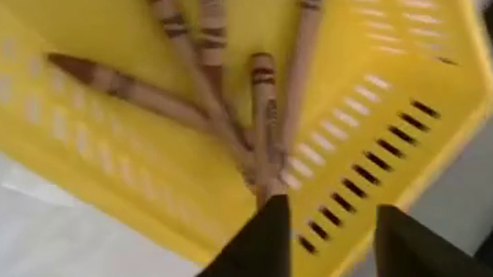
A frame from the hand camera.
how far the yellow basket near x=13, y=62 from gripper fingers 9.4 cm.
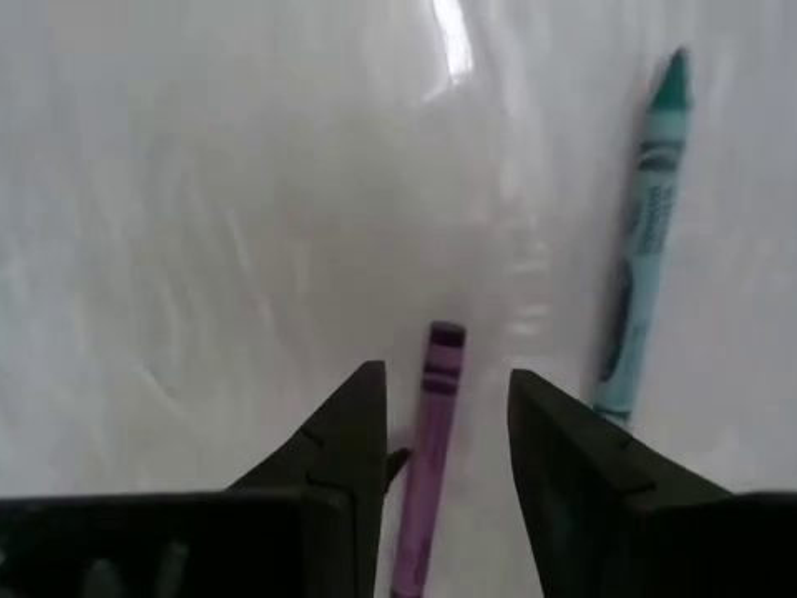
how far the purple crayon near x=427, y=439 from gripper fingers 2.2 cm.
